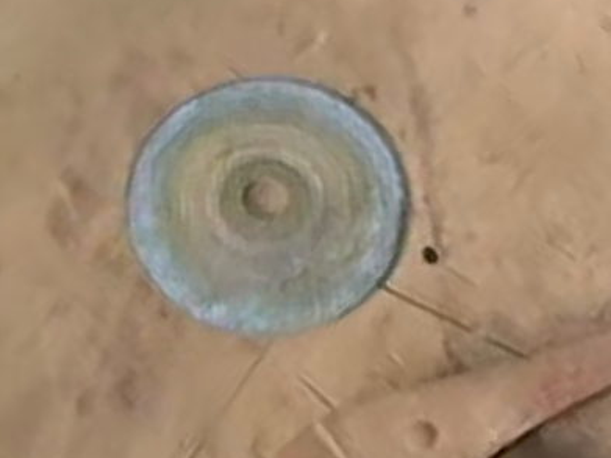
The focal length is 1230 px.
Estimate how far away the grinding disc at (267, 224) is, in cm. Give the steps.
Edge pixels: (125, 208), (410, 208)
Actual span ≈ 10.0 cm
Span in the image = 410 - 125 = 285 px
Depth = focal length × actual span / span in the image = 1230 × 10.0 / 285 = 43.2 cm
